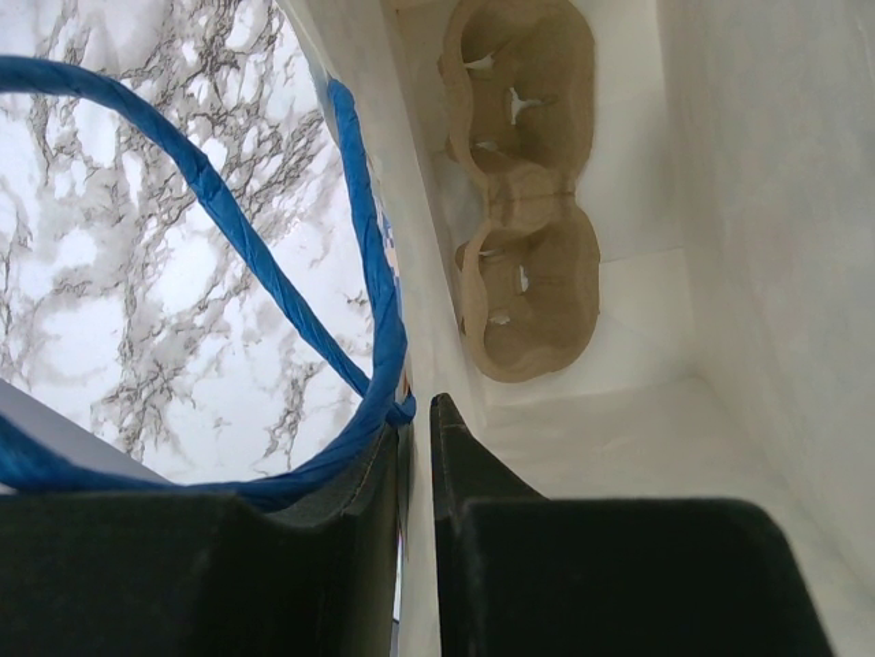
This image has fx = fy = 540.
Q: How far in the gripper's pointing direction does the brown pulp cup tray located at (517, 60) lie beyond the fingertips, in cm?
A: 25.4 centimetres
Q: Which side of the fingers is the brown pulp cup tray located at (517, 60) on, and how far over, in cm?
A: 5.3 centimetres right
